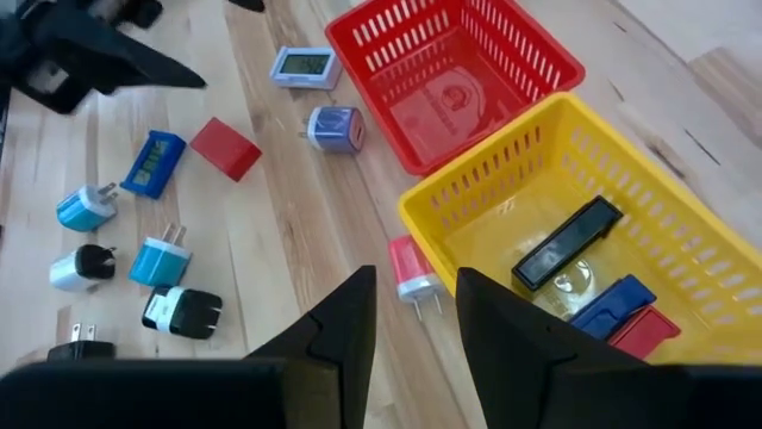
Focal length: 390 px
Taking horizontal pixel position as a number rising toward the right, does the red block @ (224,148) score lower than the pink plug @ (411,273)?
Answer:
yes
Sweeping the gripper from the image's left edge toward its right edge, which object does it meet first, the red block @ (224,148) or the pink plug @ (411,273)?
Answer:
the red block
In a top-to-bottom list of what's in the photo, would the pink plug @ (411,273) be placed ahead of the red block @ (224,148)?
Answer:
no
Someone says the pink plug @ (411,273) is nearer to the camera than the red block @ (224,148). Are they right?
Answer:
yes
